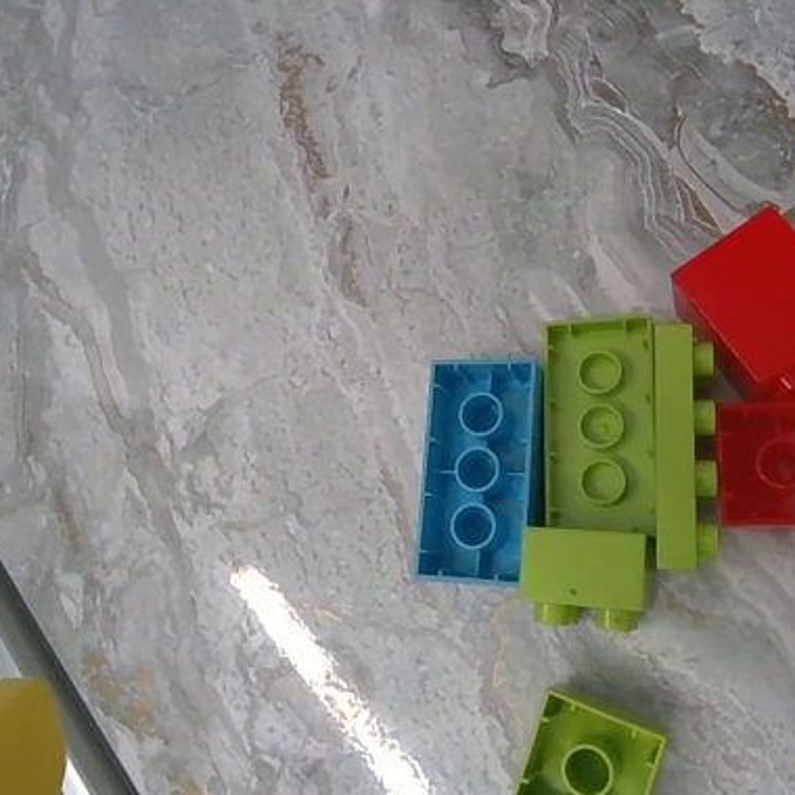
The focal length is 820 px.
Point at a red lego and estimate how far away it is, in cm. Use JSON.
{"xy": [783, 321], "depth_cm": 20.5}
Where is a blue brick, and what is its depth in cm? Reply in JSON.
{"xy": [480, 461], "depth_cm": 23.8}
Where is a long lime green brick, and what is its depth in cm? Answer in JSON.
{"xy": [593, 764], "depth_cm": 21.2}
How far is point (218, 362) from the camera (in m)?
0.297
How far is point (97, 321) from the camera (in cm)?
32.0
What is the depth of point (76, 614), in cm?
29.1
